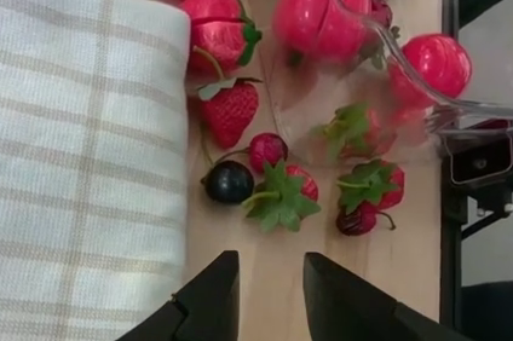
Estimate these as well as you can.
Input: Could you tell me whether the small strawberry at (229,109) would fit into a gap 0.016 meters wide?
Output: No
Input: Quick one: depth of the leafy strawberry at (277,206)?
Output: 213 millimeters
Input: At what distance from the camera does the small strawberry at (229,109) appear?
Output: 206 millimeters
